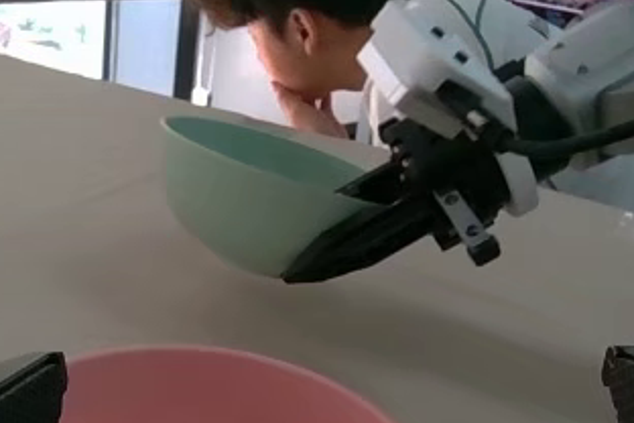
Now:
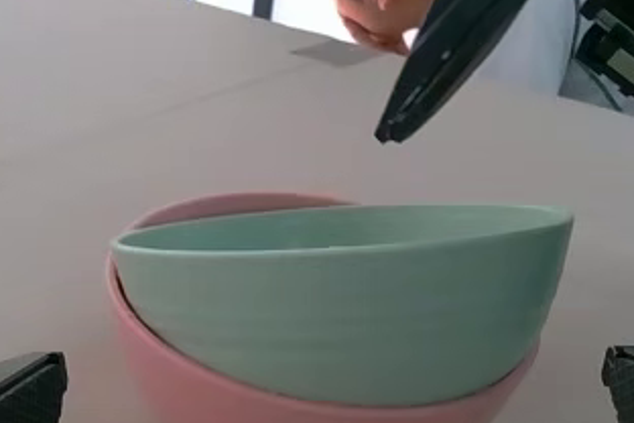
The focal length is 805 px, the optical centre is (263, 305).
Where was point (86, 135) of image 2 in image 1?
out of view
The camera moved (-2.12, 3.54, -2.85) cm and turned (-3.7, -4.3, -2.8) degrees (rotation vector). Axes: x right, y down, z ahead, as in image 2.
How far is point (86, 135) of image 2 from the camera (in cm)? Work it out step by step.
In image 1: out of view, so can't triangulate
Estimated depth ≈ 49.8 cm
